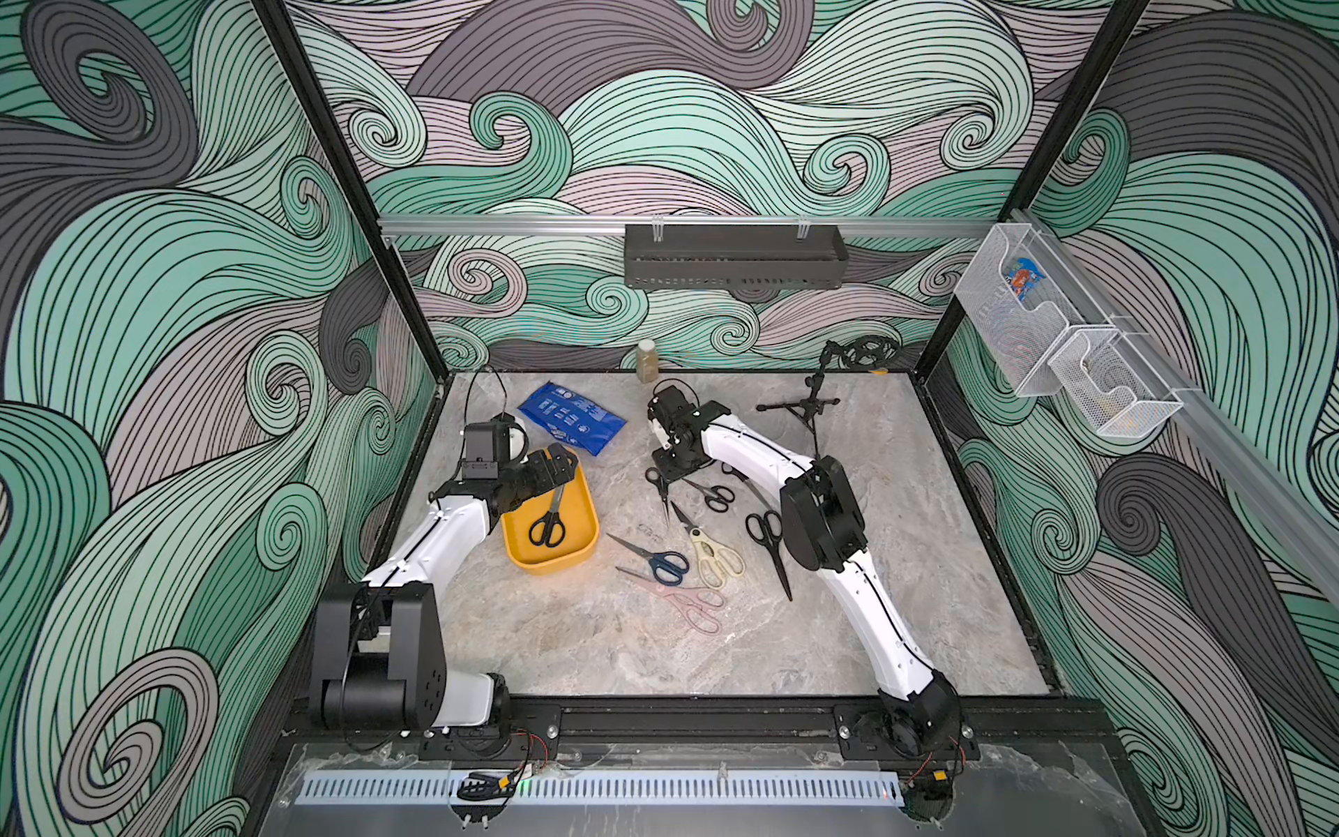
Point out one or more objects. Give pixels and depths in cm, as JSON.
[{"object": "small beige bottle", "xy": [648, 360], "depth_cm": 115.9}, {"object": "pink handled scissors", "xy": [699, 605], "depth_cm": 87.1}, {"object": "blue snack packet", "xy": [573, 419], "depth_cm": 110.6}, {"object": "black mini tripod", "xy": [810, 406], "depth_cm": 107.6}, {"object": "black base rail", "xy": [1021, 729], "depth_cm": 75.9}, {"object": "blue handled scissors", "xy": [668, 567], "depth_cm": 91.1}]
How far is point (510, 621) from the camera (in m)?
0.857
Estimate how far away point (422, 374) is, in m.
1.207
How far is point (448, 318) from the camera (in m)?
1.170
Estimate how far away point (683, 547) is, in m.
0.945
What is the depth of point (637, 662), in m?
0.816
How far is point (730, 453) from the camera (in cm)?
73.2
